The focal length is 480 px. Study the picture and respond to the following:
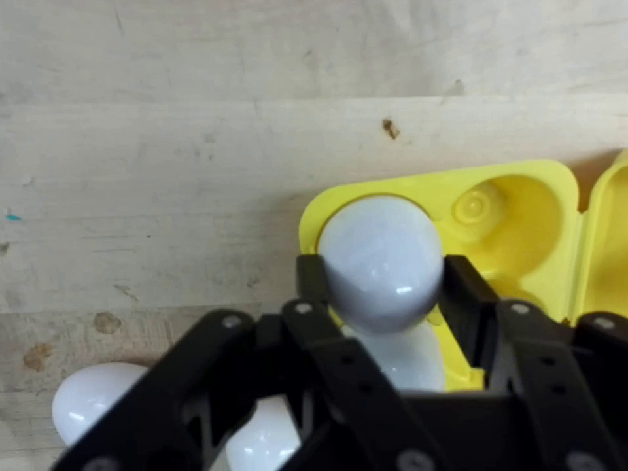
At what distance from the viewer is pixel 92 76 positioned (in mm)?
172

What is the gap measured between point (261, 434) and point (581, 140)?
0.186 metres

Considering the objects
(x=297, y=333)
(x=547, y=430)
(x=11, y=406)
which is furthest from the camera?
(x=11, y=406)

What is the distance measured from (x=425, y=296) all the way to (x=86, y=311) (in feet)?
0.499

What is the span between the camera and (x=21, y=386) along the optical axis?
0.231 m

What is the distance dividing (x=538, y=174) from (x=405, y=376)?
0.285 feet

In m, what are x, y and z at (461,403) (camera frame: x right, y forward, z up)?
(0.029, 0.095, -0.033)

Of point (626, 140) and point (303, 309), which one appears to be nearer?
point (303, 309)

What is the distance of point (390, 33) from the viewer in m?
0.174

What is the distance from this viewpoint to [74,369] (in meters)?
0.229

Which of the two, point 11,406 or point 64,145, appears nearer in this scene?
point 64,145

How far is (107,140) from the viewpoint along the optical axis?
0.182m

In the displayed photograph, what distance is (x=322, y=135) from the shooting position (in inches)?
7.42

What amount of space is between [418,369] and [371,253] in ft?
0.173

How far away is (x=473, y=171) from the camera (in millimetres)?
175

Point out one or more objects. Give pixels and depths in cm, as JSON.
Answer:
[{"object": "corner egg", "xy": [382, 258], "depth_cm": 15.5}]

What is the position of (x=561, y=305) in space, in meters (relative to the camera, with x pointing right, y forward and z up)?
(0.098, 0.194, -0.028)

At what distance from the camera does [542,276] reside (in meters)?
0.189
